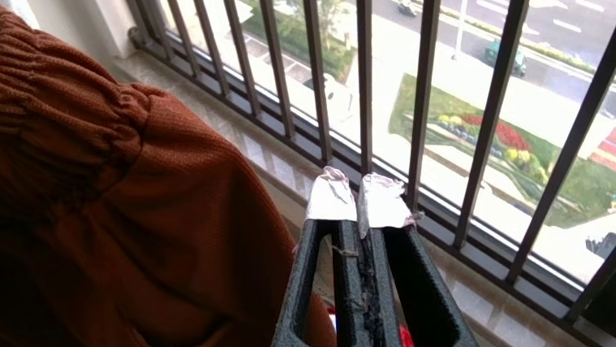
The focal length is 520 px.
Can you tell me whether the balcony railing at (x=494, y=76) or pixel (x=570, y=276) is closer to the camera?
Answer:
balcony railing at (x=494, y=76)
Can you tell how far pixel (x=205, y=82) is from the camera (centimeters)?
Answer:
148.7
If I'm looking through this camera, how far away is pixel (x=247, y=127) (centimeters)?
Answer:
144.3
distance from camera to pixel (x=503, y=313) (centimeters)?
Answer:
102.5
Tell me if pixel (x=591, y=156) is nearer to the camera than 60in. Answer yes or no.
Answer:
Yes
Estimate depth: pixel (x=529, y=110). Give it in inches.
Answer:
32.3
